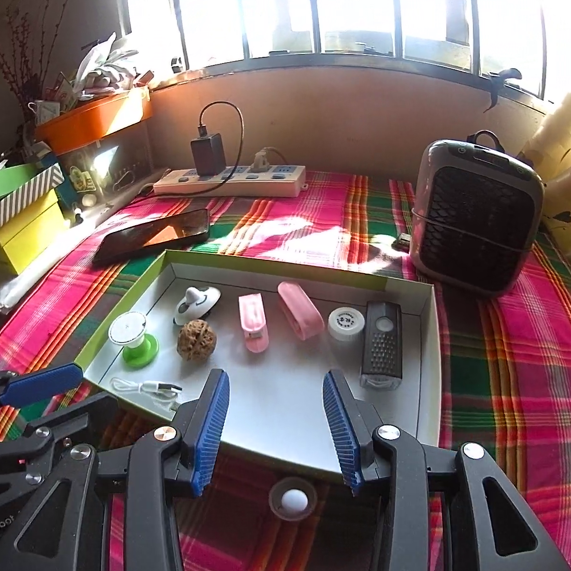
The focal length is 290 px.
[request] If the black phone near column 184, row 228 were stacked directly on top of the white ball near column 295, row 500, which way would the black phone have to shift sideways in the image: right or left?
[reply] right
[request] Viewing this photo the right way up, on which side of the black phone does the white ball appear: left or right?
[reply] right
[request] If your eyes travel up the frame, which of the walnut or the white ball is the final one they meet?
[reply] the walnut
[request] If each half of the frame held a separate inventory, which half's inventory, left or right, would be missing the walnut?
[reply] right
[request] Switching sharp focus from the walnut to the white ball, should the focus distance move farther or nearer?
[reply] nearer
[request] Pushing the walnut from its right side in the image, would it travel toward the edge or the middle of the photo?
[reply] the edge
